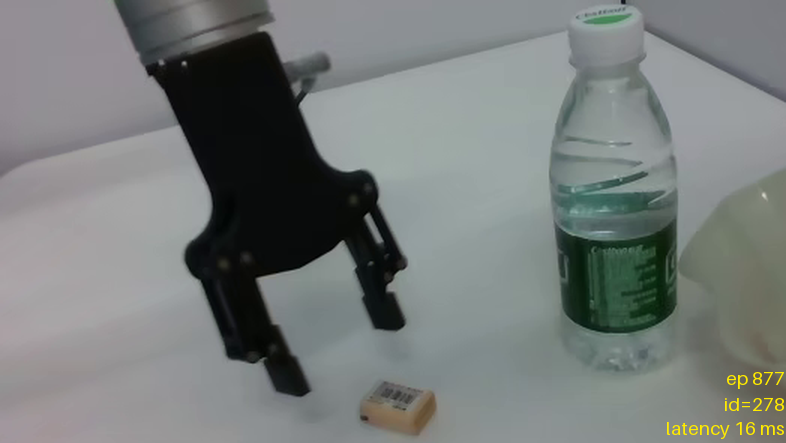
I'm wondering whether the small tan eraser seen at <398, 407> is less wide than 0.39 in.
No.

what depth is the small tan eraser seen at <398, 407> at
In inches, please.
17.4

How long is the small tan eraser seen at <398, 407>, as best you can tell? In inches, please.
1.4

